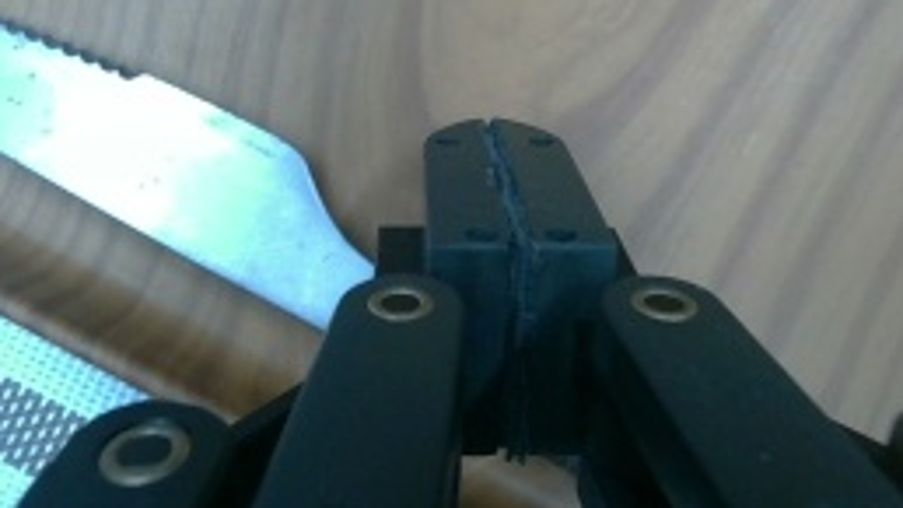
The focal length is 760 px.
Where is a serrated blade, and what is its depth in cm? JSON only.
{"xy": [169, 162], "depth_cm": 10.9}
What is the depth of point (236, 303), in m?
0.109
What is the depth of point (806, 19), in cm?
11.1
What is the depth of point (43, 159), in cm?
10.9
